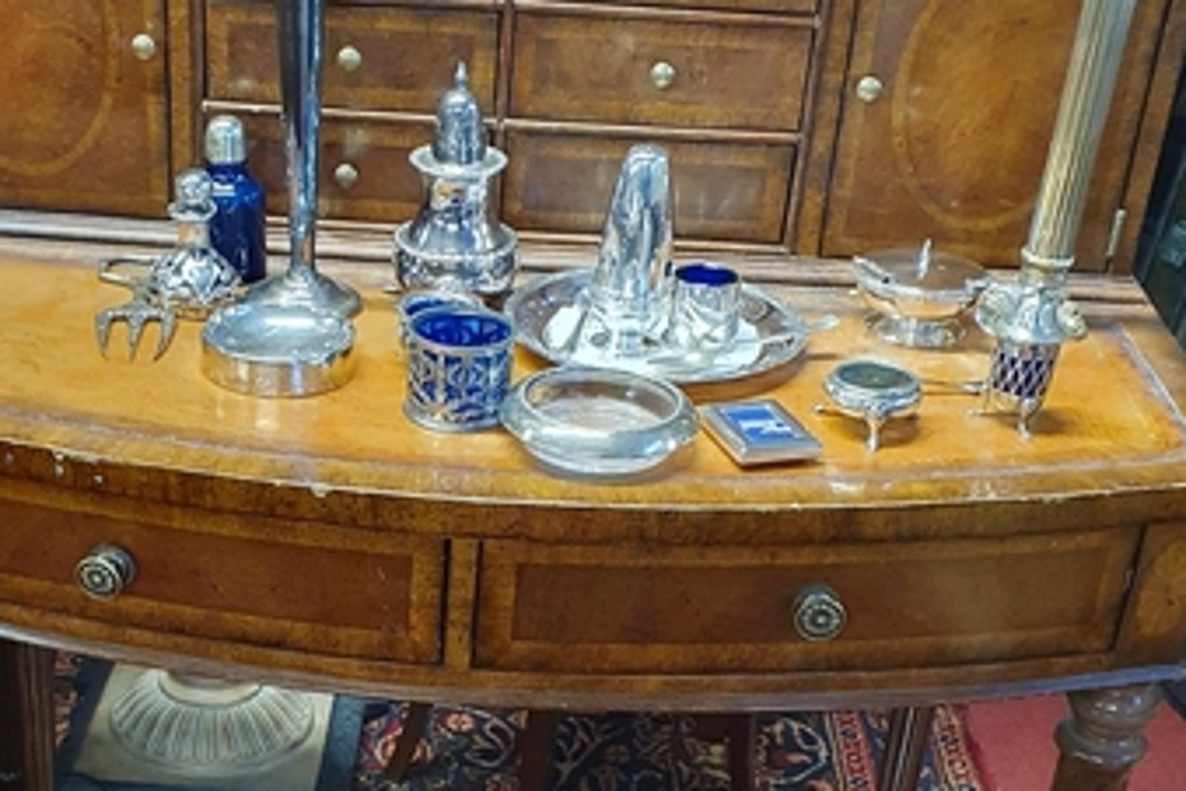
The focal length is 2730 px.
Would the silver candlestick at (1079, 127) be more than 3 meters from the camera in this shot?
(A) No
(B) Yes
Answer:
(A) No
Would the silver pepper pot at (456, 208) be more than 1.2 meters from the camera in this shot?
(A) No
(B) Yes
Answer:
(B) Yes
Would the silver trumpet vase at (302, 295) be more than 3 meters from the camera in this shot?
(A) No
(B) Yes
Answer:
(A) No
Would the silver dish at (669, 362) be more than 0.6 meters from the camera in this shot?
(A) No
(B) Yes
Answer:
(B) Yes
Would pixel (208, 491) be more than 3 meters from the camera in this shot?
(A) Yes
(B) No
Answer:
(B) No
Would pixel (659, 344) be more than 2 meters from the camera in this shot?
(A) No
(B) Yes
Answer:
(A) No
